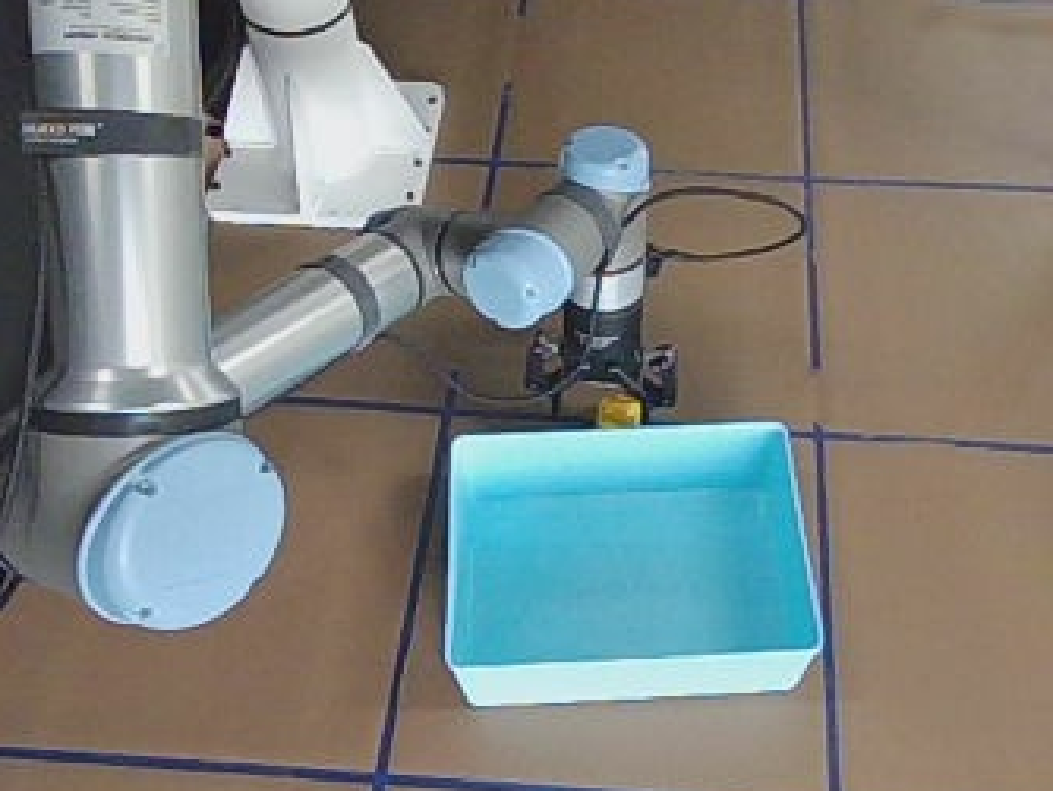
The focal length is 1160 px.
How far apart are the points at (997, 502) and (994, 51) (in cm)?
76.0
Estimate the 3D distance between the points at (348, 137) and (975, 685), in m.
0.949
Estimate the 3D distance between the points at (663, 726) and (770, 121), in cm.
85.4
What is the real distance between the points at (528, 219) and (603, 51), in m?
0.793
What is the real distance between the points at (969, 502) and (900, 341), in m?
0.217
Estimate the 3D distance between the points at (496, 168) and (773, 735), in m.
0.810
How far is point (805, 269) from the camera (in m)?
1.381
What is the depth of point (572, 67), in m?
1.597
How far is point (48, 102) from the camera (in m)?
0.606
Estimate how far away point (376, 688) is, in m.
1.073
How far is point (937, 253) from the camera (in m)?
1.391
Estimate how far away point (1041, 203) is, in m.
1.445
